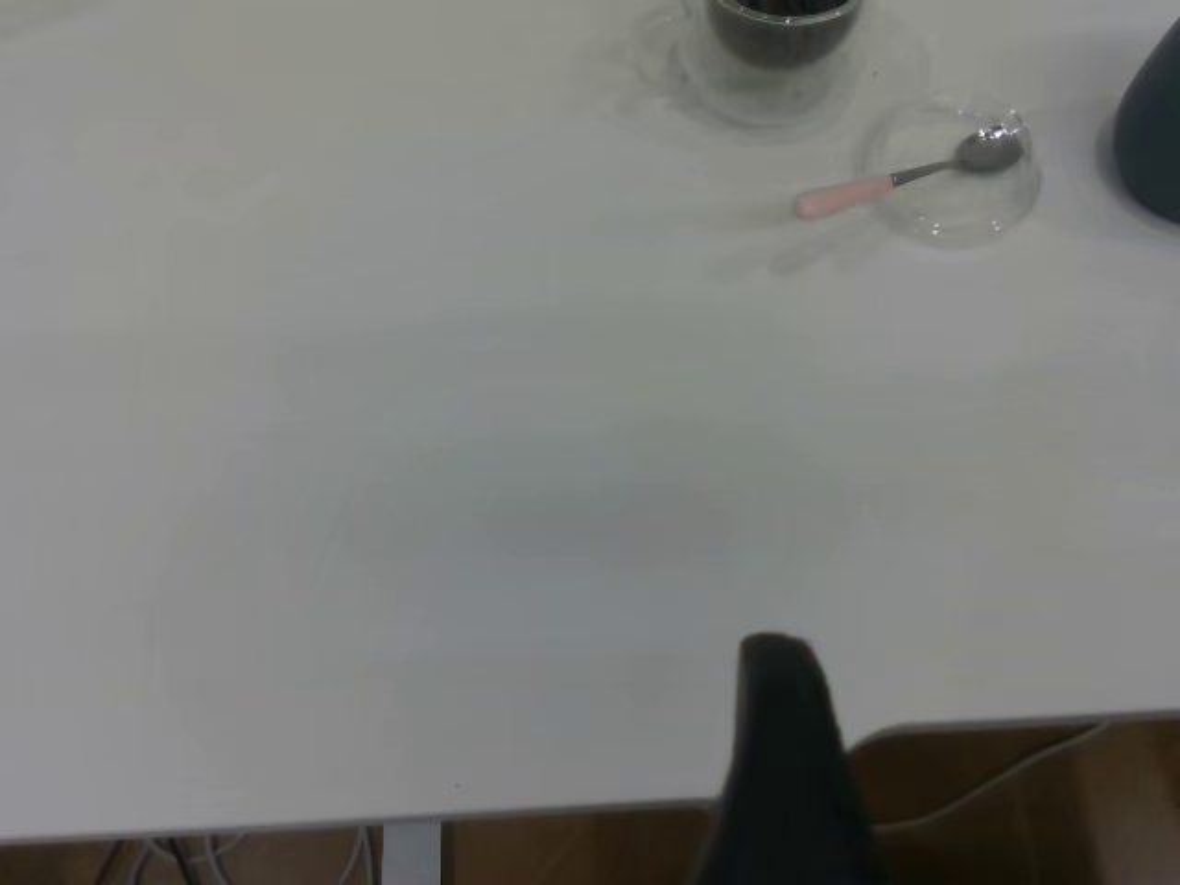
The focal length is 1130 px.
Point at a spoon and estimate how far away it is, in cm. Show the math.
Pixel: (989, 148)
Edges: (796, 215), (1019, 141)
Size in the image = sqrt((1019 - 796)^2 + (215 - 141)^2) = 235 px
True size: about 12.1 cm
Distance from the camera = focal length * true size / size in the image = 1130 * 12.1 / 235 = 58.2 cm
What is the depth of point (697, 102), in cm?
60.0
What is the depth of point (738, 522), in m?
0.500
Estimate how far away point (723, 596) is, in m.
0.486
